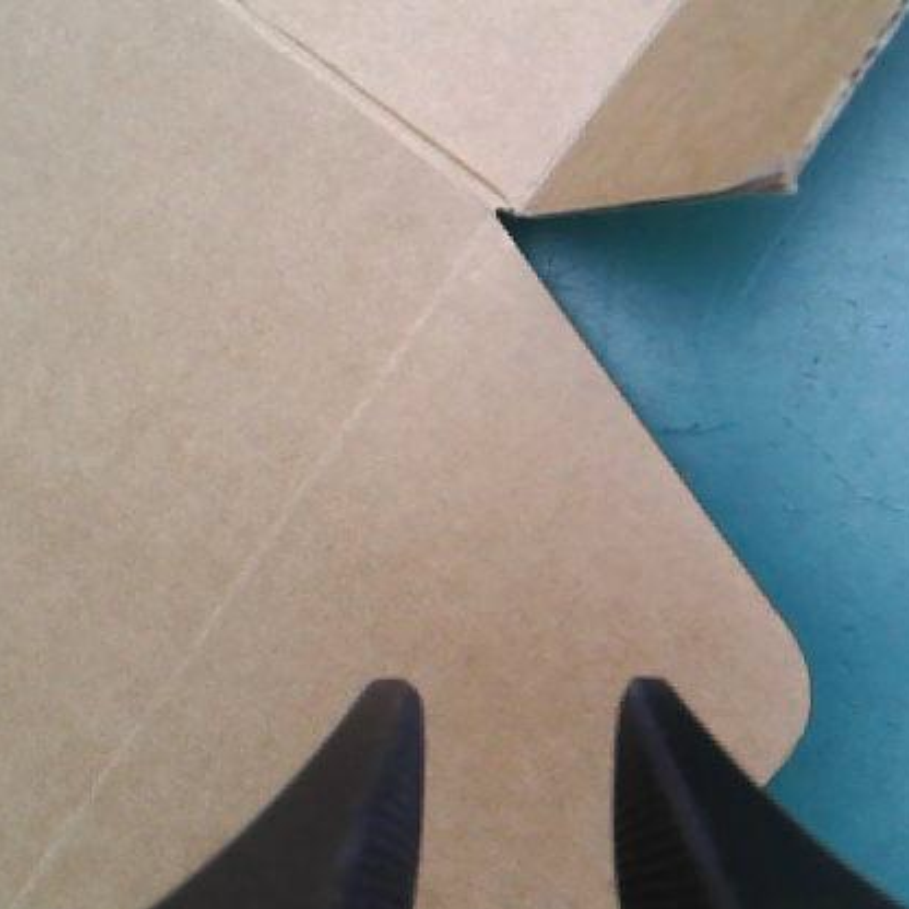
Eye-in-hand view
The camera depth at the box at (134, 394) is 21.1cm.
The box at (134, 394) lies to the gripper's left.
Judging by the wrist camera, the tool tip reaches alignment with the box at (134, 394) by moving up.
